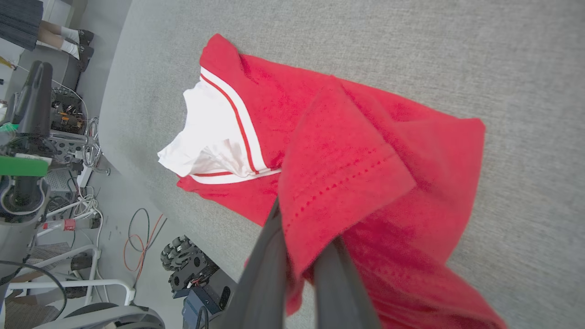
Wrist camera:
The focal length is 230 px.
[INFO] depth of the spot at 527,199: 121 mm
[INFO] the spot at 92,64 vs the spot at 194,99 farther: the spot at 92,64
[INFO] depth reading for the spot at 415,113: 150 mm
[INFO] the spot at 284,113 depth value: 195 mm
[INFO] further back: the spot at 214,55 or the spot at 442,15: the spot at 214,55
